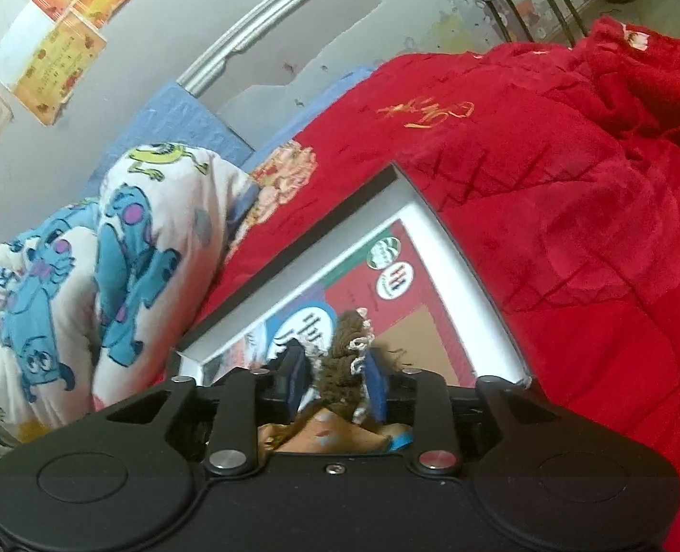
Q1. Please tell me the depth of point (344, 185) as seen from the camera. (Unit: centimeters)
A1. approximately 41.2 cm

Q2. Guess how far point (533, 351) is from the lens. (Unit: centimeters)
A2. approximately 15.3 cm

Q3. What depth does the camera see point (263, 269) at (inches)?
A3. approximately 13.3 in

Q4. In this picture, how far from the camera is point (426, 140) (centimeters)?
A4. approximately 32.3 cm

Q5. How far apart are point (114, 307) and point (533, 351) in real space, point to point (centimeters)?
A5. approximately 53.5 cm

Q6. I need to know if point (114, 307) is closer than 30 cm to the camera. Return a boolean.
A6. false

